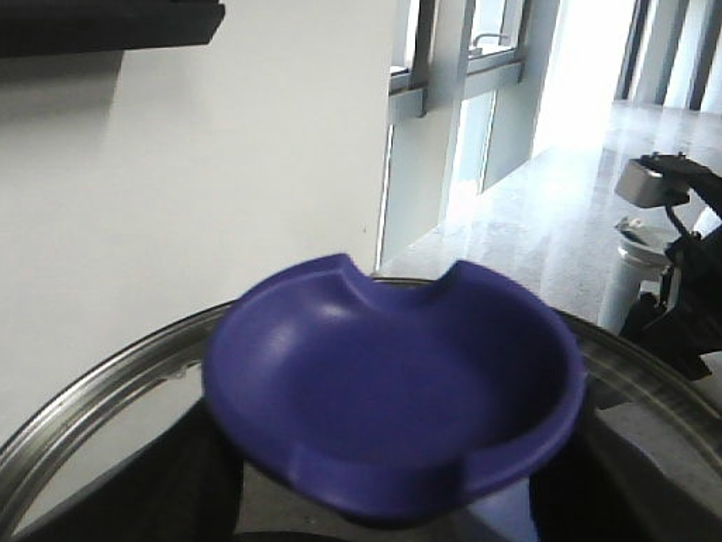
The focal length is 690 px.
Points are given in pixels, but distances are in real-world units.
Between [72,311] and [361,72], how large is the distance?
1.243ft

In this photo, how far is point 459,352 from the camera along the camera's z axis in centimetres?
11.1

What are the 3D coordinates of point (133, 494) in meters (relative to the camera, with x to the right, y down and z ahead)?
(-0.025, 0.025, 0.080)

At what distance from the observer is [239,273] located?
0.600m

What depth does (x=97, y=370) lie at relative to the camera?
16.5 centimetres

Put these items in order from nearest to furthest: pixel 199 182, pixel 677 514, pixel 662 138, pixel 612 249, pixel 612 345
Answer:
pixel 677 514, pixel 612 345, pixel 199 182, pixel 612 249, pixel 662 138

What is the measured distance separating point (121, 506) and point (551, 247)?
37.48 inches

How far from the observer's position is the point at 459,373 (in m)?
0.108

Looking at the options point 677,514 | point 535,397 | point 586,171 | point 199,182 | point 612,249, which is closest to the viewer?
point 677,514

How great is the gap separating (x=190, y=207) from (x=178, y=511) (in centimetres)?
45.4

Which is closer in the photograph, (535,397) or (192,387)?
(535,397)

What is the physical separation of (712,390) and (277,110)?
490 millimetres

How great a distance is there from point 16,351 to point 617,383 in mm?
362

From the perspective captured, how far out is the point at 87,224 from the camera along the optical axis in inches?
17.25

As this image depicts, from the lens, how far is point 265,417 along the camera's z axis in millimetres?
100

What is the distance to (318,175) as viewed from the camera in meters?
0.673

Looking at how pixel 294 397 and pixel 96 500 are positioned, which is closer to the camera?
pixel 96 500

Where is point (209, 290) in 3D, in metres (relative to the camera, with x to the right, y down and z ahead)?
(-0.122, 0.016, 0.568)

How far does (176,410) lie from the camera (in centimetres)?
17.3

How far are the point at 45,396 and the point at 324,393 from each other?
0.395 metres

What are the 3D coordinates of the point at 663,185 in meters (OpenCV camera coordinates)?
(0.172, -0.049, 0.388)

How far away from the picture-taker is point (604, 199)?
1.218 meters

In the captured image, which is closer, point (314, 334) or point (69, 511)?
point (69, 511)
